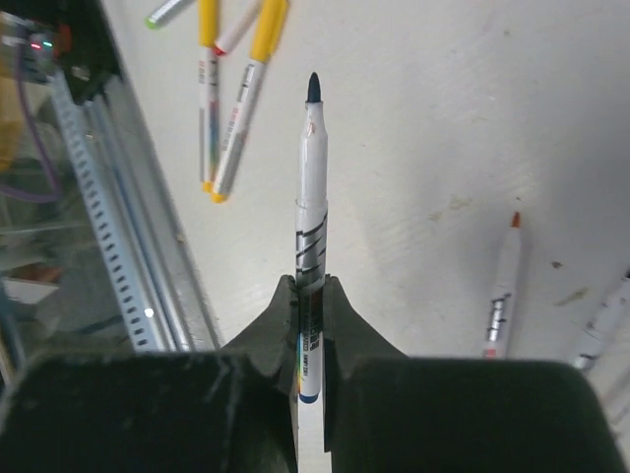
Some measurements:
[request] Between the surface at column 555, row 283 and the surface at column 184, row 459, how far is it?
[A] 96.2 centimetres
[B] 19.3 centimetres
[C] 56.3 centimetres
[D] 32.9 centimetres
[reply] B
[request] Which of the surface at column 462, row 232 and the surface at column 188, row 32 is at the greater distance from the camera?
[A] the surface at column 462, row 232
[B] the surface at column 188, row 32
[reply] B
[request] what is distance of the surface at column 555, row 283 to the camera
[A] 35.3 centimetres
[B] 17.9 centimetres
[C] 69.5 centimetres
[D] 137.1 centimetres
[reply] B
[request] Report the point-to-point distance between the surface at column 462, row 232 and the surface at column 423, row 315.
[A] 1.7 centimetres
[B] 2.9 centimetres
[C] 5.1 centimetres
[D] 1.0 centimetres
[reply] C
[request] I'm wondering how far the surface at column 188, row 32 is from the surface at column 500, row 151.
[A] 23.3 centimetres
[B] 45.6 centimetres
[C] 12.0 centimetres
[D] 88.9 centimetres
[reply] A
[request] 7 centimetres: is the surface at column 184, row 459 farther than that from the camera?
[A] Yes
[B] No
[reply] B
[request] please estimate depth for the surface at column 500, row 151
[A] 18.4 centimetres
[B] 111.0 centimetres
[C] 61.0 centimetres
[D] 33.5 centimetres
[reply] A
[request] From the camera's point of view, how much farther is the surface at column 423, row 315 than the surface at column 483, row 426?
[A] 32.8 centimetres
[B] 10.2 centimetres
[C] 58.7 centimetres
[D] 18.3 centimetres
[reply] D
